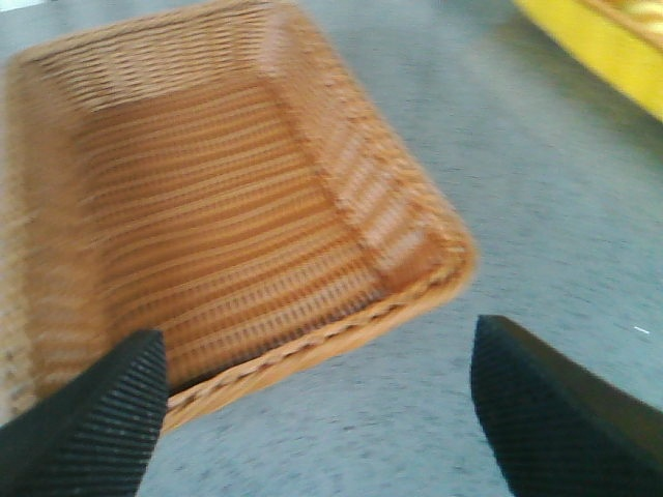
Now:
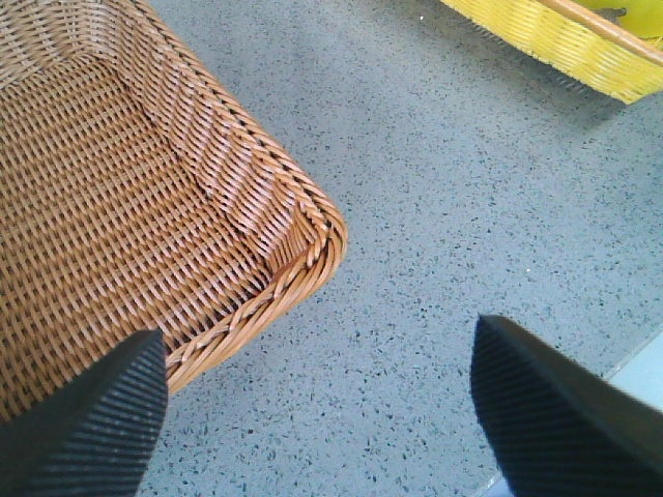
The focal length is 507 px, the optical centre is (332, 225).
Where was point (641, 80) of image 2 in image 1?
out of view
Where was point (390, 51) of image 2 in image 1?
[525, 103]
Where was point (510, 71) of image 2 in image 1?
[648, 138]
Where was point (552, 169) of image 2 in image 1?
out of view
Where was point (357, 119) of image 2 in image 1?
[485, 162]
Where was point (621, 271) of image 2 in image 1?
out of view
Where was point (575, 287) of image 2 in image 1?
out of view
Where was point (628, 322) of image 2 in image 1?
out of view
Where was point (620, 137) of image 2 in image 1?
out of view
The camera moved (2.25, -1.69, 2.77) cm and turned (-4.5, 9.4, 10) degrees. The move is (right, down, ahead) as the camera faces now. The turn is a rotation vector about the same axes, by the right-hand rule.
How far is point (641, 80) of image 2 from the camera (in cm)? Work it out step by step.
Match in image 1: out of view, so can't triangulate
Depth by eye ≈ 36.2 cm
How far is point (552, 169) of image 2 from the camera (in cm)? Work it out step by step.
Match in image 1: out of view, so can't triangulate
Depth by eye ≈ 35.7 cm
